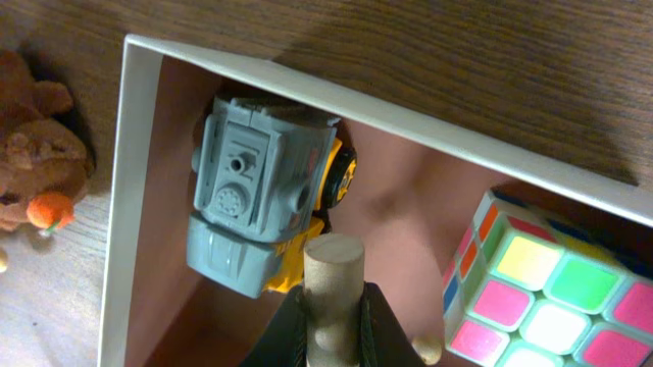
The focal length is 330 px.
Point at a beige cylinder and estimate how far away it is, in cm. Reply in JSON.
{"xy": [334, 253], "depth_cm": 8.3}
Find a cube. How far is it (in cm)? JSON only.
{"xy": [554, 327], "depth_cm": 11.4}
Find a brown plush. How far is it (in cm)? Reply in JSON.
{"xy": [44, 153], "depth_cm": 20.2}
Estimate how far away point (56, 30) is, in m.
0.222
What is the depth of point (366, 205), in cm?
18.5
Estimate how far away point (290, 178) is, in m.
0.126
